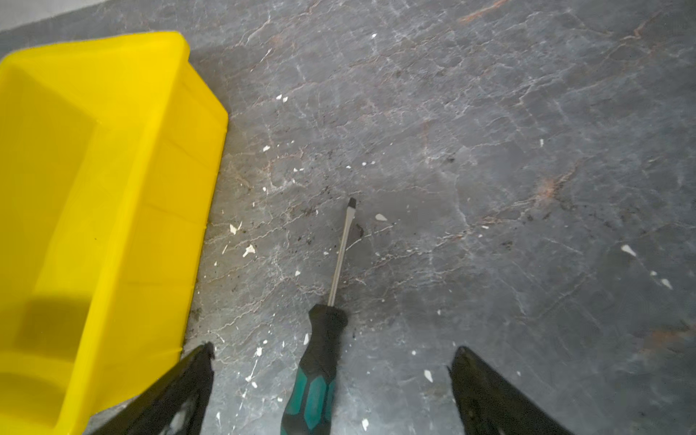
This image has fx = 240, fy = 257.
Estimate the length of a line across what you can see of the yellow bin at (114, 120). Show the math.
True size: about 23.7 cm
Edge pixels: (113, 37), (113, 404)
Size in pixels = 404 - 37 = 367 px
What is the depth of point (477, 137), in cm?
20.0
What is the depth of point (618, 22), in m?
0.207
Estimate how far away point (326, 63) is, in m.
0.246
